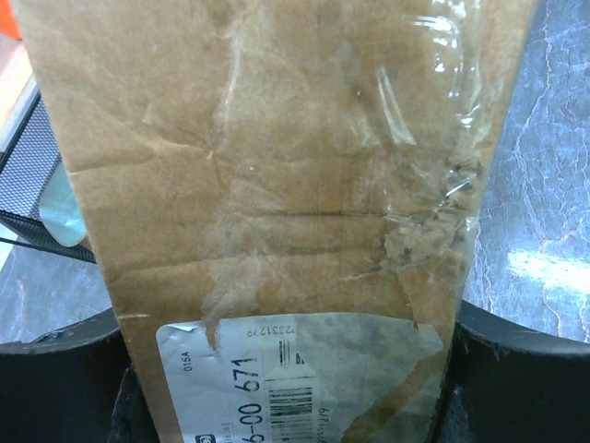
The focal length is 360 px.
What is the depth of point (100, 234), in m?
0.065
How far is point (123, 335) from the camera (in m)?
0.075
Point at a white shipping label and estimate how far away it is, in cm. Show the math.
Pixel: (279, 377)
Edge pixels: (168, 384), (407, 375)
Apparent span = √((407 - 168)² + (384 - 375)²) = 239 px
Actual span ≈ 5.3 cm
Distance = focal length × actual span / apparent span = 360 × 5.3 / 239 = 8.0 cm
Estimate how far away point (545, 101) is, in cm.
28.6
